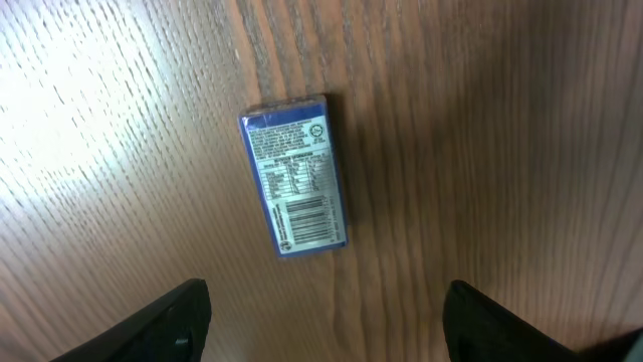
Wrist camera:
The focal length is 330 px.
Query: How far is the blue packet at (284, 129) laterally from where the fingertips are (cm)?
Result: Left: 1.6 centimetres
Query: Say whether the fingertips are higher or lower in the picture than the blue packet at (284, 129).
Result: Lower
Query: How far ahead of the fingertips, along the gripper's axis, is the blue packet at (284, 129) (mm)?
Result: Roughly 66 millimetres
